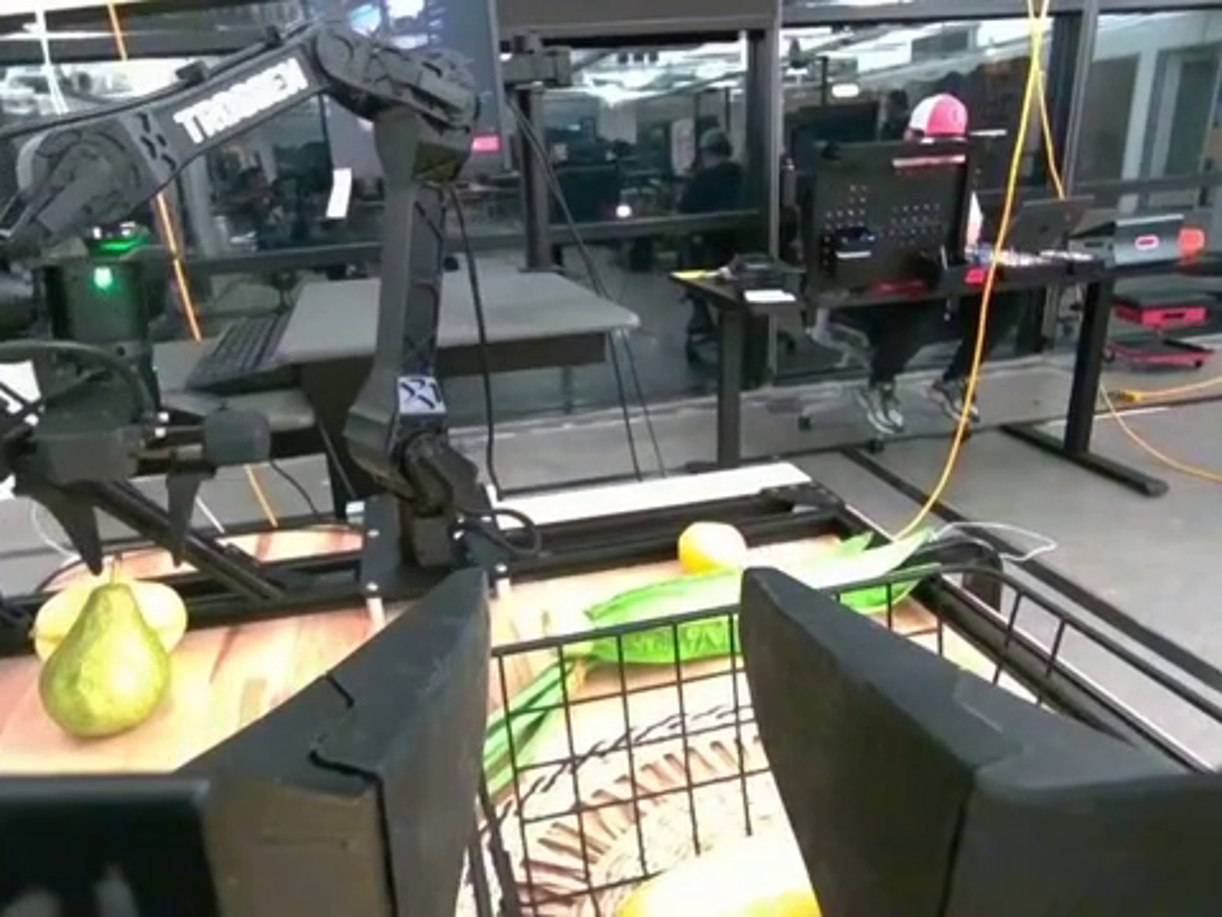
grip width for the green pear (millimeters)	72
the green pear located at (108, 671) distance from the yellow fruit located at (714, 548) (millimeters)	436
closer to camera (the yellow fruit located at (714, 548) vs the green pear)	green pear
